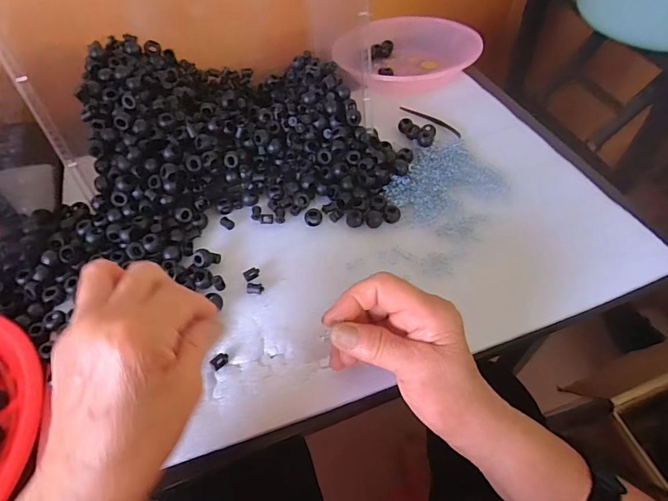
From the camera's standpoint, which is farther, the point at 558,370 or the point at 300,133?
the point at 558,370

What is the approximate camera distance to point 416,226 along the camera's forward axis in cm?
40.2

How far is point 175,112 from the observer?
0.43 meters

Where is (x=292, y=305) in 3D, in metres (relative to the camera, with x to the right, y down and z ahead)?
(-0.036, 0.048, 0.362)

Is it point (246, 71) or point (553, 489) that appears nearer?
point (553, 489)

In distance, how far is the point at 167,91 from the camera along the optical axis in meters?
0.44

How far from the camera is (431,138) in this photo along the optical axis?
18.16 inches

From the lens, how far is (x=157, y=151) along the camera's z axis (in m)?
0.42

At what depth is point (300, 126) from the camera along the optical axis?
0.43 meters

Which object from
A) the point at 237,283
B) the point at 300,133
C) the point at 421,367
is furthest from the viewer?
the point at 300,133

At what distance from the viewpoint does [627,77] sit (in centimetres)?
71.4

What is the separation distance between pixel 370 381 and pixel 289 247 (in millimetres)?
150

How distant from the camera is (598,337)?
1.07m

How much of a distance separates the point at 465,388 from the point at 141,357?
0.18 metres

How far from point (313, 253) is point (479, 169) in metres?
0.20

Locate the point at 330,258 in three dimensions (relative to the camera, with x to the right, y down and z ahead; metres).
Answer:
(-0.003, 0.008, 0.390)

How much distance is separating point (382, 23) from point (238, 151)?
34.8 centimetres

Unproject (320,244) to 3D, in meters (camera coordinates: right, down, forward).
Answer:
(-0.013, -0.005, 0.400)

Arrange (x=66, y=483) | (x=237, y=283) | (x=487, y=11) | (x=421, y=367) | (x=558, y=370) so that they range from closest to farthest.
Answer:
(x=66, y=483) < (x=421, y=367) < (x=237, y=283) < (x=487, y=11) < (x=558, y=370)

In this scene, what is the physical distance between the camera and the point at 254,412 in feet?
1.03

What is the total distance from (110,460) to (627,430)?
49.4cm

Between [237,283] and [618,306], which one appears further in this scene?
[618,306]
